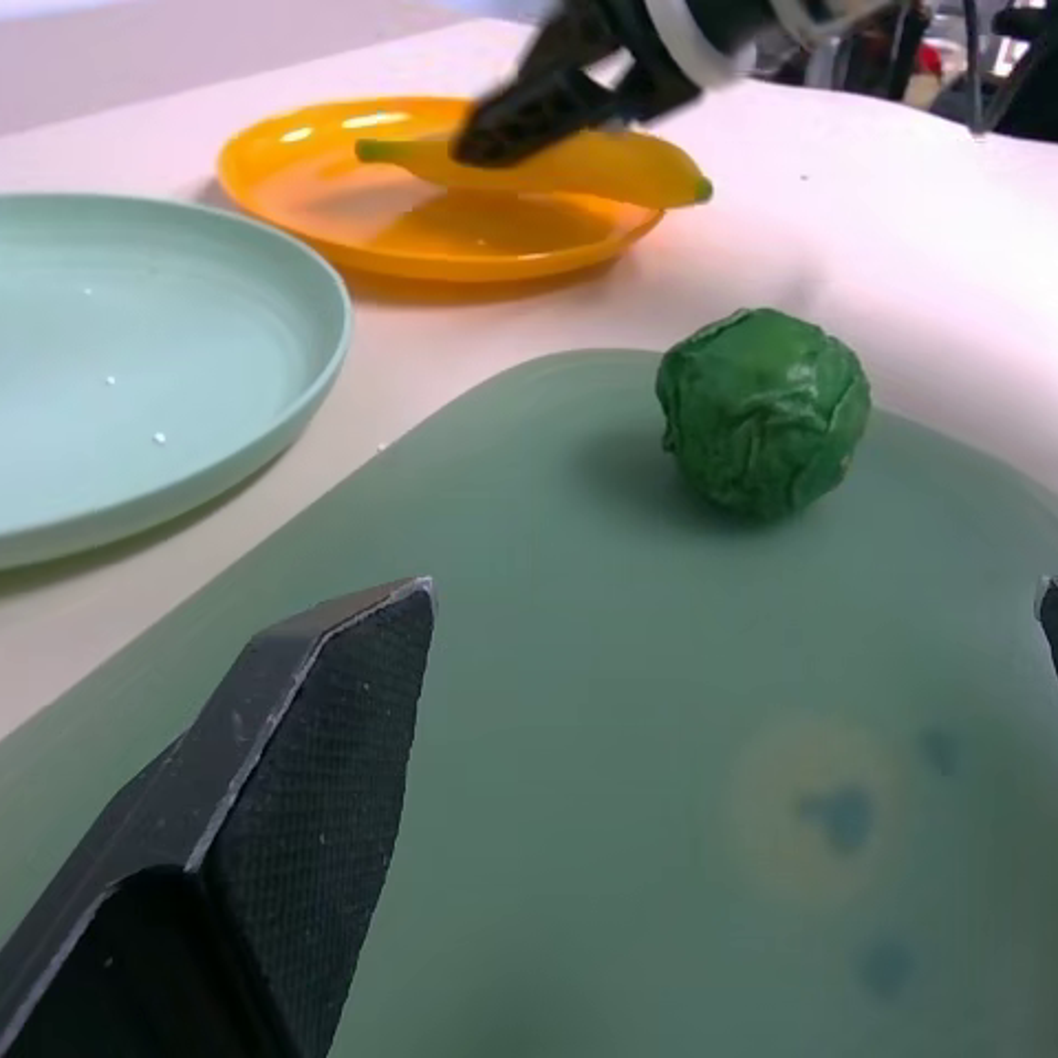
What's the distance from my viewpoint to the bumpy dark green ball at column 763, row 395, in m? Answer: 0.223
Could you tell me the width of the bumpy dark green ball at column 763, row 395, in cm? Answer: 5.5
